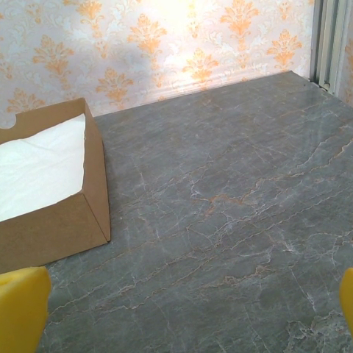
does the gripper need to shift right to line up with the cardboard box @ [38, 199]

nope

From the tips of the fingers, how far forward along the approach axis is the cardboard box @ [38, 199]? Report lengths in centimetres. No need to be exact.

15 centimetres

